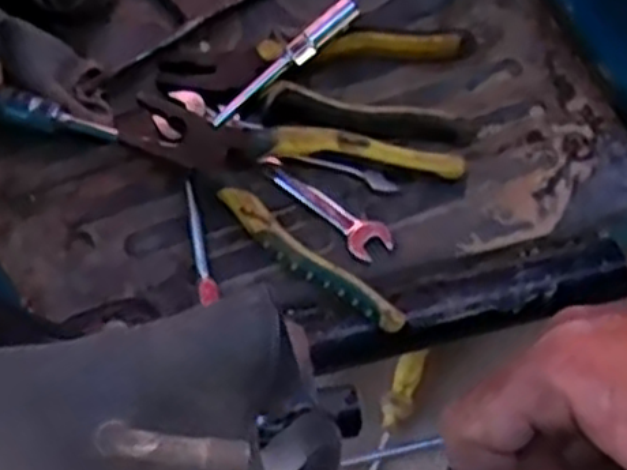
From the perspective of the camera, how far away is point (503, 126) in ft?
1.805

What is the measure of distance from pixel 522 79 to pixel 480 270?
13.2 centimetres

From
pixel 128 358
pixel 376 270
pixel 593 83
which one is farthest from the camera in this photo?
pixel 593 83

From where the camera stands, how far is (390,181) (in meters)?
0.525

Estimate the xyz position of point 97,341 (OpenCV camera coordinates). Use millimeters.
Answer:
(-54, 26, 222)

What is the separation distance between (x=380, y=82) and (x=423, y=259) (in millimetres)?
131

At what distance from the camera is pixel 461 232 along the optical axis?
1.707 ft

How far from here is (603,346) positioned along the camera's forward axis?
0.898 ft

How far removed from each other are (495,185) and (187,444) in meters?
0.366

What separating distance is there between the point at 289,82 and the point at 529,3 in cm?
17.6

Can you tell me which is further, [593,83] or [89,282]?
[593,83]

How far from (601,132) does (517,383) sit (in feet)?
1.020

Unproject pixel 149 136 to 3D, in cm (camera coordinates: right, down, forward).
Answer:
(-10.0, -6.0, 54.3)

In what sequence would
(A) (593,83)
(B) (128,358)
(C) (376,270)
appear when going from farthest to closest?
(A) (593,83)
(C) (376,270)
(B) (128,358)

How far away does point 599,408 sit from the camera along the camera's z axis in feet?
0.880

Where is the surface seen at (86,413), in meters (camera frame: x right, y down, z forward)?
(-0.054, 0.043, 0.214)

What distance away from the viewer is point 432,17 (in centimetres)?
59.4

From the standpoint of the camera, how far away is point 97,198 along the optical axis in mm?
537

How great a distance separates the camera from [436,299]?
0.510 metres

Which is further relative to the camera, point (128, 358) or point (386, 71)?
point (386, 71)

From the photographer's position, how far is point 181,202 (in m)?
0.530

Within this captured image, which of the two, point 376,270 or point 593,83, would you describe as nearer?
point 376,270

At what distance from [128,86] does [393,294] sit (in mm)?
215
